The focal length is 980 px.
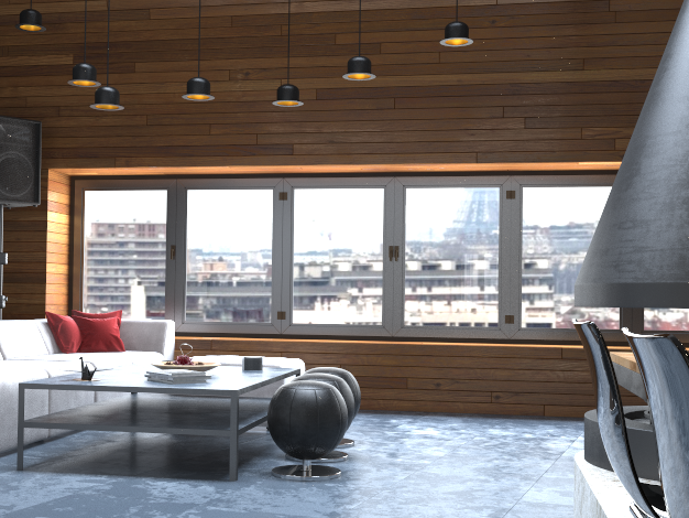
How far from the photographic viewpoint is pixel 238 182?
8.47m

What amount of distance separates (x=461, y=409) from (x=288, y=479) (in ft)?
10.7

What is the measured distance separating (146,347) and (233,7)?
2.88 meters

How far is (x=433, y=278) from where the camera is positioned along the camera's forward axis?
822cm

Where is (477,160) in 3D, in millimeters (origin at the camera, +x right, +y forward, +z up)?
(1037, 7737, 771)

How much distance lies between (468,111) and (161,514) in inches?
189

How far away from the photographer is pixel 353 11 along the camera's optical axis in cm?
793

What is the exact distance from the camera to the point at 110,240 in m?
8.64

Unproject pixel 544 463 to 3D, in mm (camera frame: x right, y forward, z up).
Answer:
(1077, 5303, -1104)

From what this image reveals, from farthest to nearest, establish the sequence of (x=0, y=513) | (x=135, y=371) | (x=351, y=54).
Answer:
(x=351, y=54)
(x=135, y=371)
(x=0, y=513)

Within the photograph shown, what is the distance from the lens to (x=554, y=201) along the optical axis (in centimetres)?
810

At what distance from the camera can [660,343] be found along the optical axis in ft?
3.82

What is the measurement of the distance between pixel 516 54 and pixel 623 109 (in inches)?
36.2

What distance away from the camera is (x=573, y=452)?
18.8ft

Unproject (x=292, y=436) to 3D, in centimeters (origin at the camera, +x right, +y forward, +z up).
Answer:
(-25, 465, -85)

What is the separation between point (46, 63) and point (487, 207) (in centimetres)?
394

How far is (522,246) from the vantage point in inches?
319

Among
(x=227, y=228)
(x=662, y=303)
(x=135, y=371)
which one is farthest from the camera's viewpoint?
(x=227, y=228)

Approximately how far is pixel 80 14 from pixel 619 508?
675cm

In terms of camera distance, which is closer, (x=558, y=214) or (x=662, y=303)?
(x=662, y=303)

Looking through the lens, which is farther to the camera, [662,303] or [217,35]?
[217,35]

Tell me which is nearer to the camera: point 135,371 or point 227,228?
point 135,371

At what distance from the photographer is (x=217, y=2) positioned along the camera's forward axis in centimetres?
808
